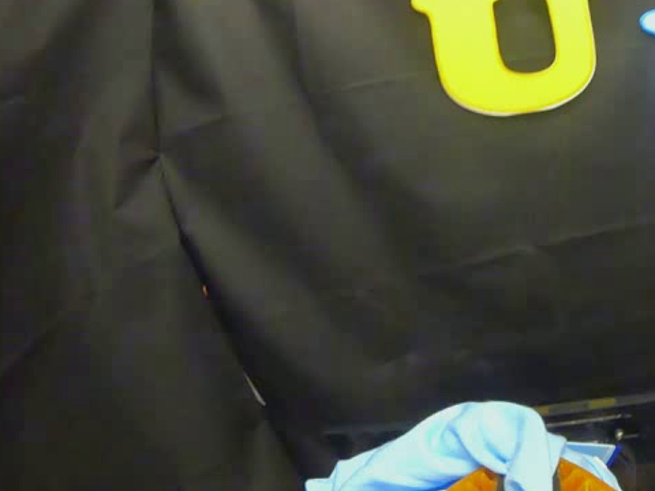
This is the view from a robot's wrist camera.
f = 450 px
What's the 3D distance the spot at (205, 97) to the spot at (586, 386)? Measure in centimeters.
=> 95.7
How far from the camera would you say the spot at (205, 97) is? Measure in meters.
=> 0.698
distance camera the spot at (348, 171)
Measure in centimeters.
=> 74.5
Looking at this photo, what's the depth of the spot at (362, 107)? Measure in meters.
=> 0.712
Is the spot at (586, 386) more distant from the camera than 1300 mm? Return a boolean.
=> false
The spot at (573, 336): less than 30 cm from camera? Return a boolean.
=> false
